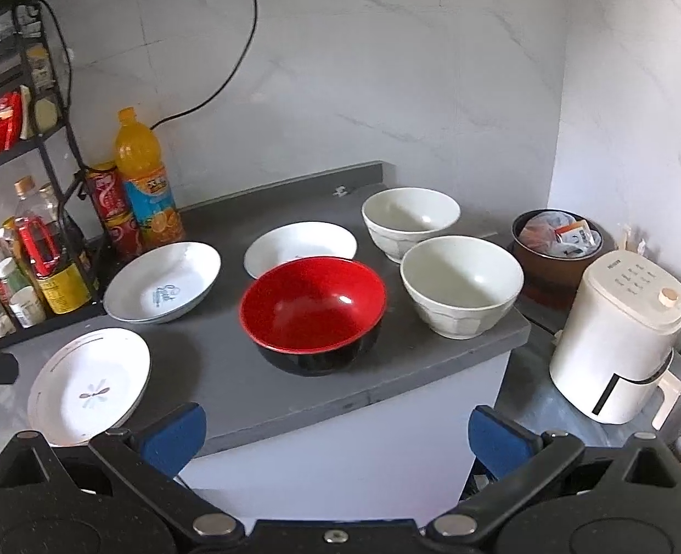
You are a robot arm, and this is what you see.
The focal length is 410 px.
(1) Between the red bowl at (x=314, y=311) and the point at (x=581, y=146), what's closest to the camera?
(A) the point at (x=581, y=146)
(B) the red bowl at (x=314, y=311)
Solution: (B)
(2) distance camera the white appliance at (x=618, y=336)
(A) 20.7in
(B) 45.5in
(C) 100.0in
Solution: (A)
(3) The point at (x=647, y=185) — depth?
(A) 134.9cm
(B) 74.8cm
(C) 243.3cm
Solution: (B)
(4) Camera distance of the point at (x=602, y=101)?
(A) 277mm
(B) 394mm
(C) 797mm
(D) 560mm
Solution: (C)
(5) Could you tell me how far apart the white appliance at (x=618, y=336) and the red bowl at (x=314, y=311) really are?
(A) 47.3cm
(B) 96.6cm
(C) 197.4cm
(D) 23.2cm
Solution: (A)
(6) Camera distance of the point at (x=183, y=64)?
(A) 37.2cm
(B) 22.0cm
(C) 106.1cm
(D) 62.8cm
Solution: (D)
